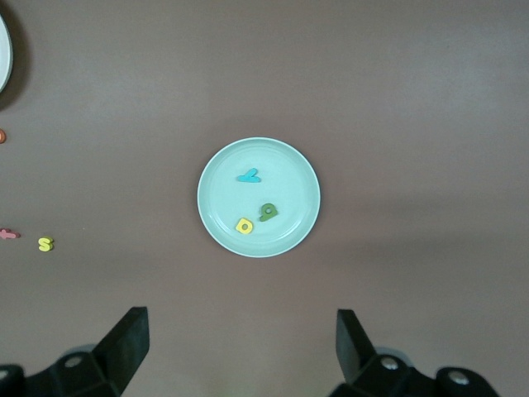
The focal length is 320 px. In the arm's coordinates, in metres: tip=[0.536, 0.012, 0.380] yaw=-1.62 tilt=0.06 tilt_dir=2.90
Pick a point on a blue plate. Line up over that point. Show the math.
Blue plate: at (258, 198)
Spot straight below the gripper: (260, 195)
Gap right in the picture ≈ -0.004 m
Gap up in the picture ≈ -0.004 m
Picture right, in the arm's axes = (cos(yaw), sin(yaw)) = (cos(-1.62), sin(-1.62)) = (-0.049, -0.999)
Picture up, in the arm's axes = (-sin(yaw), cos(yaw)) = (0.999, -0.049)
Move = gap right · picture right + gap up · picture up = -0.004 · (-0.049, -0.999) + (-0.004) · (0.999, -0.049) = (-0.004, 0.004) m
Goal = tip + move = (0.536, 0.012) + (-0.004, 0.004) = (0.532, 0.016) m
Length of the move = √((-0.004)² + 0.004²) = 0.006 m
Lined up already (within 0.02 m)? 0.006 < 0.02, so yes
